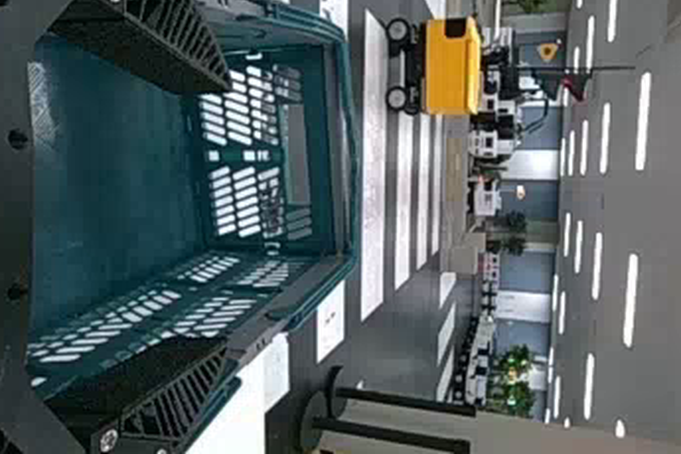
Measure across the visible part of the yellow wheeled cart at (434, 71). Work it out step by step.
Actual span ~ 70.9 cm
Opposite edges: (434, 20), (434, 113)
Span in the image = 113 - 20 = 93 px
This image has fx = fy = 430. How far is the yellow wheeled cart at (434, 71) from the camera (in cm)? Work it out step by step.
Distance = focal length * actual span / span in the image = 430 * 70.9 / 93 = 327.8 cm
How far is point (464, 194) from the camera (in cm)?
784.3
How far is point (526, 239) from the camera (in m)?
13.46
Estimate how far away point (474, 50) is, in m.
3.45
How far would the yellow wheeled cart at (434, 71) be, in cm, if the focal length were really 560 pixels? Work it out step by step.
Distance = focal length * actual span / span in the image = 560 * 70.9 / 93 = 426.9 cm
